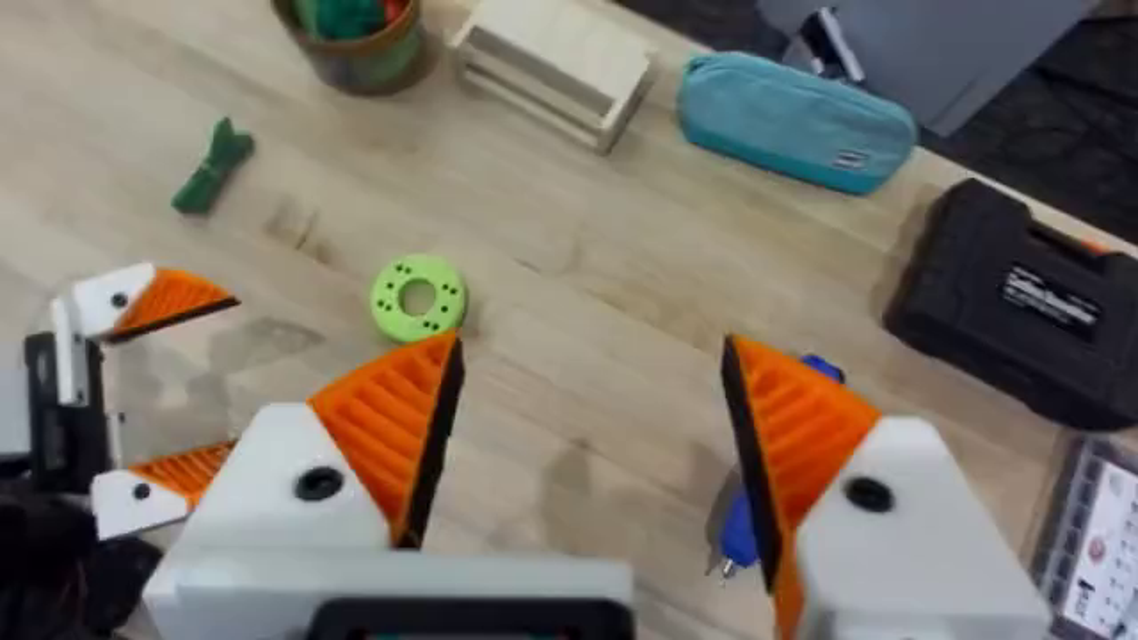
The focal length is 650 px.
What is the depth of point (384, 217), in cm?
65.9
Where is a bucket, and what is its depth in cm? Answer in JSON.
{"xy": [365, 64], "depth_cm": 62.3}
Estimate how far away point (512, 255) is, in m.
0.656
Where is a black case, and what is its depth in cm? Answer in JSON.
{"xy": [1014, 304], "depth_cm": 60.2}
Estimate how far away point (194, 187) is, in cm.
63.2
